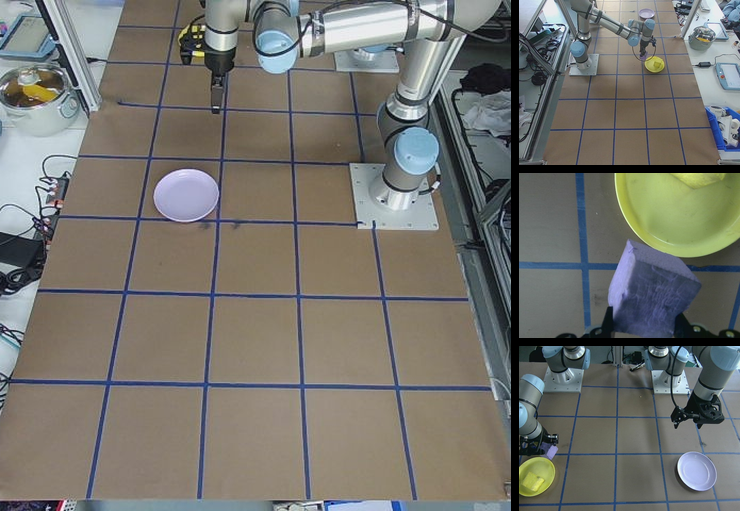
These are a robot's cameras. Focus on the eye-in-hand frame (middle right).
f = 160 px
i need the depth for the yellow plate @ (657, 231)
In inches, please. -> 8.3 inches
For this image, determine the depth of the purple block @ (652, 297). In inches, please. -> 4.5 inches
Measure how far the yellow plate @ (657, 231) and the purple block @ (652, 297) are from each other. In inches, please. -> 4.6 inches
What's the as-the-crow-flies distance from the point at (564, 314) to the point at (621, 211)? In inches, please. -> 7.1 inches
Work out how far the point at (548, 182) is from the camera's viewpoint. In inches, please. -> 7.6 inches
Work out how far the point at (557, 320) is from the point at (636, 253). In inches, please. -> 8.1 inches
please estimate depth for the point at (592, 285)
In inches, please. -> 9.3 inches
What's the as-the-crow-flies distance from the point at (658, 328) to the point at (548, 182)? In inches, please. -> 8.0 inches
